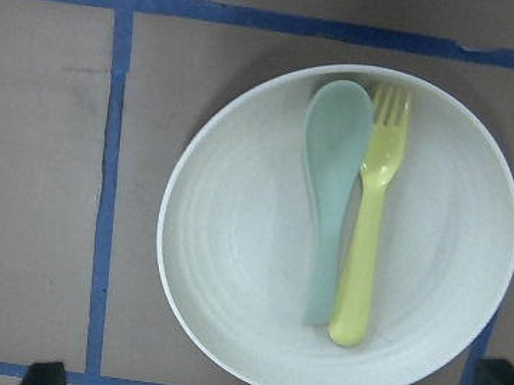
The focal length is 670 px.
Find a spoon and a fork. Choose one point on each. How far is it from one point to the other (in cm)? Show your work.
Spoon: at (340, 115), depth ≈ 35.2 cm
Fork: at (384, 156), depth ≈ 36.0 cm
Gap across the image ≈ 3.3 cm
Depth gap = 36.0 − 35.2 = 0.8 cm
Distance = √(gap across the image² + depth gap²) = √(3.3² + 0.8²) = 3.4 cm
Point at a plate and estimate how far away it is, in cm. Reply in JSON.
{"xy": [234, 228], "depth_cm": 39.5}
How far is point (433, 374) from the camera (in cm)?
43.2
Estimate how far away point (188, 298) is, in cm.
40.3
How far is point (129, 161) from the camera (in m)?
0.38
